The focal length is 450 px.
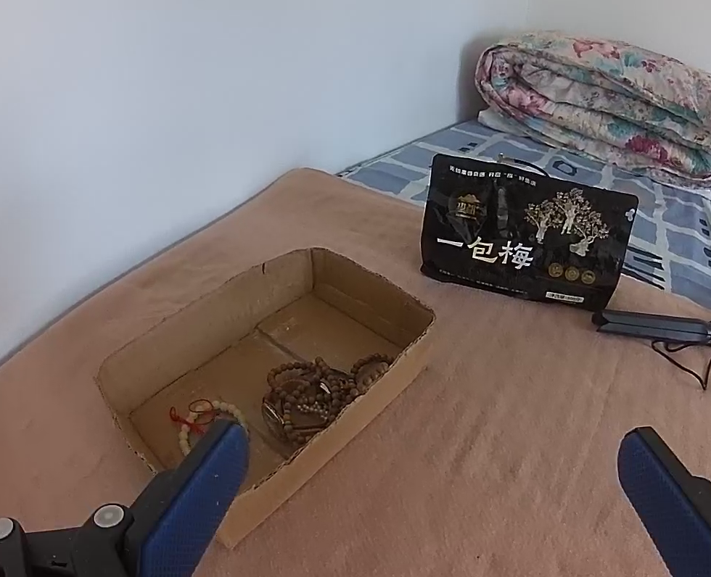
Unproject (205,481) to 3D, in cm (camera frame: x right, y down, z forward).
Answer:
(-3.5, 4.3, 9.1)

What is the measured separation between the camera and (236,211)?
65.1 centimetres

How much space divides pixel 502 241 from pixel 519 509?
30.0 centimetres

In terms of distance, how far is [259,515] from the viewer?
0.276 m

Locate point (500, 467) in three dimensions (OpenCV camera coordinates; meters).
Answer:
(0.112, 0.145, 0.324)

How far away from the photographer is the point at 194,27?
478mm

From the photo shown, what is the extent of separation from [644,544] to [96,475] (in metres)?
0.445

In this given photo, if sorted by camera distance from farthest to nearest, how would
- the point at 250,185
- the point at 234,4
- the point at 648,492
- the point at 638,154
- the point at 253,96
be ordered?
the point at 638,154 > the point at 250,185 > the point at 253,96 > the point at 234,4 > the point at 648,492

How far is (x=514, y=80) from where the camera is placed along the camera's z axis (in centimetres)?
106.1

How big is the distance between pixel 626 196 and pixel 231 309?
0.429 meters

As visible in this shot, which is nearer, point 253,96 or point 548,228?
point 548,228

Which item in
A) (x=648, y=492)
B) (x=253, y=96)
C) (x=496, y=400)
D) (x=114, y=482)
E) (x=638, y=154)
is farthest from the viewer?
(x=638, y=154)

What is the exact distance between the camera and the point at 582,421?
356 millimetres

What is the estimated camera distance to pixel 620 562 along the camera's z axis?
241 millimetres

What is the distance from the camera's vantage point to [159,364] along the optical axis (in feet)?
1.218

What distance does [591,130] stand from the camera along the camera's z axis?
3.210ft

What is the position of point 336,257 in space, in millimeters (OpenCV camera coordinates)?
(-20, -31, 452)

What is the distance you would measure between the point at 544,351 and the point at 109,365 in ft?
1.367

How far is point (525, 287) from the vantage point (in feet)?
1.625

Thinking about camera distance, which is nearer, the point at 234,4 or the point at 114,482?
the point at 114,482

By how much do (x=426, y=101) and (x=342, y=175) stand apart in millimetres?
371

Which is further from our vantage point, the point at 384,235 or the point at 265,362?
the point at 384,235

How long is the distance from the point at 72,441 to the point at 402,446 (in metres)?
0.301
